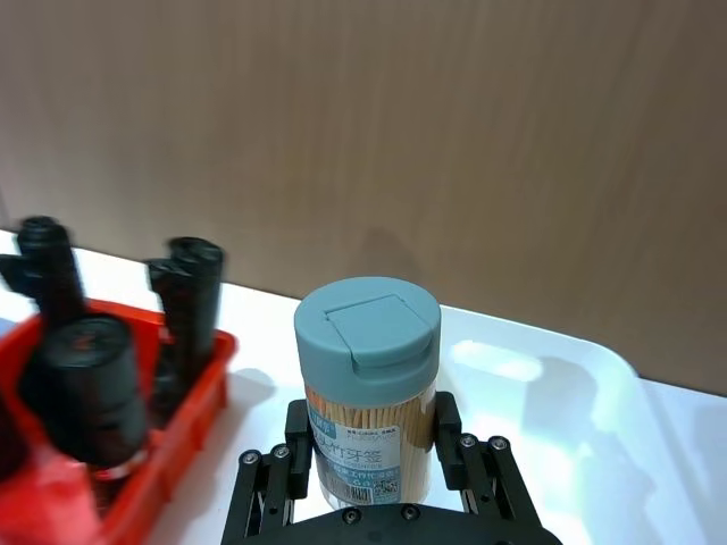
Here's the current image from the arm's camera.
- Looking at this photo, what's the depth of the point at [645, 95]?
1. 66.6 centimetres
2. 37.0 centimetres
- 2.
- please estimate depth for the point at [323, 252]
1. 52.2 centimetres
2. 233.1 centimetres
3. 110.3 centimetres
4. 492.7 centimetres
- 1.
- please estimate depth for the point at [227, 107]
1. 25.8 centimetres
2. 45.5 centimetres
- 2.
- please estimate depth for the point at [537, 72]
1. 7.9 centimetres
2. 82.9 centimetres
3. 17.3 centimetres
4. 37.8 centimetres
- 4.
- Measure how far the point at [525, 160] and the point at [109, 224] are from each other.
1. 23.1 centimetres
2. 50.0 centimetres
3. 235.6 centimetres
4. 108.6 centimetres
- 2.
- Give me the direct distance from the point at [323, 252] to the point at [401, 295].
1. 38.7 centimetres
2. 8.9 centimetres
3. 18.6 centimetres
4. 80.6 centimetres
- 1.
